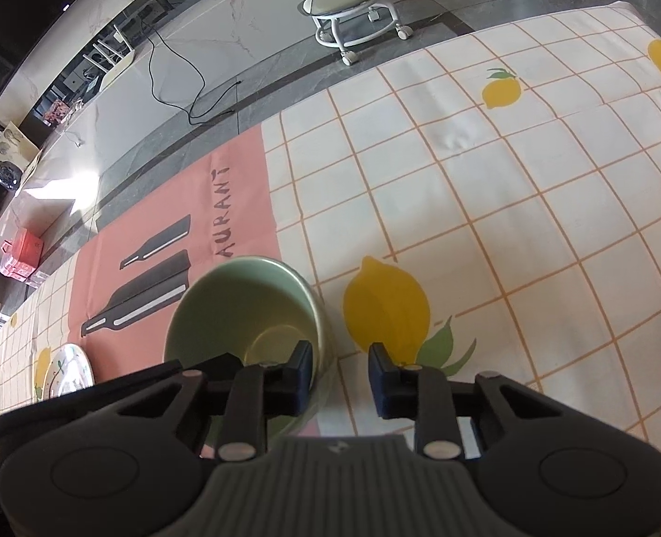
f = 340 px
Query: Which is further off, the surface at (227, 44) or the surface at (331, 297)?
Result: the surface at (227, 44)
Query: Tell me the distance from the viewpoint to the surface at (467, 341).
Result: about 16.8 centimeters
Query: How long would a straight line from the surface at (227, 44) to the surface at (467, 341) be?
Result: about 127.5 centimeters
Query: distance from camera to the surface at (124, 117)?
Result: about 115.1 centimeters
Query: Range to the surface at (115, 152)?
Result: about 127.7 centimeters
Query: What's nearer the camera in this picture, the surface at (114, 121) or the surface at (106, 368)?
Result: the surface at (106, 368)
